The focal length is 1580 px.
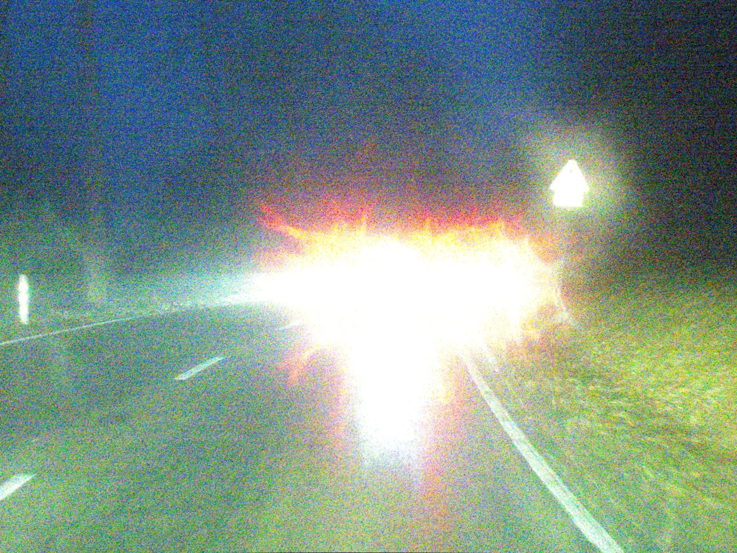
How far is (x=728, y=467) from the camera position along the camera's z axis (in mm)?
10360

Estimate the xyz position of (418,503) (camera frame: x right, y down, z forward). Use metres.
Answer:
(0.31, 1.39, 9.75)

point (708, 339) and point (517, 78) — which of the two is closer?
point (708, 339)

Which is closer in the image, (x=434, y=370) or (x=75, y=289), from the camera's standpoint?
(x=434, y=370)

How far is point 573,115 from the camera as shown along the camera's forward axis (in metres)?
34.4

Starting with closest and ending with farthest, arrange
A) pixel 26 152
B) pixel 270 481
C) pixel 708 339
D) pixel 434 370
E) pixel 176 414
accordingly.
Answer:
pixel 270 481, pixel 176 414, pixel 708 339, pixel 434 370, pixel 26 152

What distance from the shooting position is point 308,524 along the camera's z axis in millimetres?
8725

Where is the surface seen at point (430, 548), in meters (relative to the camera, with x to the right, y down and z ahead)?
(0.33, 1.43, 8.38)

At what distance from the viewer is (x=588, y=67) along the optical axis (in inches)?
1350

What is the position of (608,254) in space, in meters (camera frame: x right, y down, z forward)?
(5.23, -0.49, 34.44)

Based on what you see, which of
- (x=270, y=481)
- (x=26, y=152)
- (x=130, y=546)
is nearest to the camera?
(x=130, y=546)

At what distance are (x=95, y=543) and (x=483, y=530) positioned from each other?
2178 millimetres

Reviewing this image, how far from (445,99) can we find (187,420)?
21.9 m

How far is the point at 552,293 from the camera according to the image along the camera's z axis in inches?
1095

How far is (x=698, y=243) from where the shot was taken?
1337 inches

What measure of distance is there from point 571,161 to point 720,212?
133 inches

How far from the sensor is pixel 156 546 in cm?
829

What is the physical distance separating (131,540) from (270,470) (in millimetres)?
2827

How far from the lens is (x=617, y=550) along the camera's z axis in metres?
8.30

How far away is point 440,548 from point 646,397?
22.8 ft

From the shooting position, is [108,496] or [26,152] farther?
[26,152]

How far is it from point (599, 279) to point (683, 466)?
24.6 m

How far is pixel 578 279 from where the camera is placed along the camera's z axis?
1362 inches
